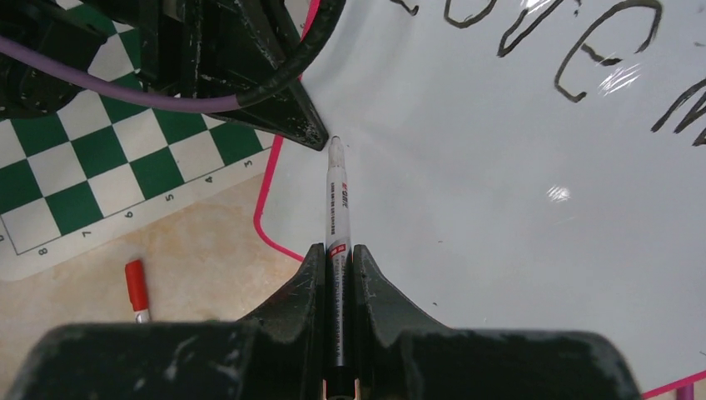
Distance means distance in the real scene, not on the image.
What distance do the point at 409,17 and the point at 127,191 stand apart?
0.27m

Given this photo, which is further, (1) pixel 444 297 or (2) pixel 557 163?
(1) pixel 444 297

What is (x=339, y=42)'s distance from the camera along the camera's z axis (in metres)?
0.18

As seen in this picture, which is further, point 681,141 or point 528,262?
point 528,262

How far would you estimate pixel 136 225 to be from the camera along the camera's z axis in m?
0.31

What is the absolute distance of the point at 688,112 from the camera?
16.5cm

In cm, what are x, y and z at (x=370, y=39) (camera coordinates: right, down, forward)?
(0.9, -8.2, 18.0)

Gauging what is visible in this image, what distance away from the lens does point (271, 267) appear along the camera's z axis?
0.32 m

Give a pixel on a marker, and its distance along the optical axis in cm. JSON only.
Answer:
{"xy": [338, 208], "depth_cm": 15.2}

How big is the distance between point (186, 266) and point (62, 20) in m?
0.19

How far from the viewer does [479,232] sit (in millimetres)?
237

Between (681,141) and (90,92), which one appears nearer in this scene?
(681,141)

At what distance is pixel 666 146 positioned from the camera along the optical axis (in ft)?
0.58

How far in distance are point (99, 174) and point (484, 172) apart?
1.018 ft

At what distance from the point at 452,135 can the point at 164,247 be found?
0.836ft

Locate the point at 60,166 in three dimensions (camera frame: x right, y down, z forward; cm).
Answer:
(-25.0, -3.1, 30.3)

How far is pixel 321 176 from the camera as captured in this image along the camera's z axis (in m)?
0.24

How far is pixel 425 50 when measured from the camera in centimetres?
17.7
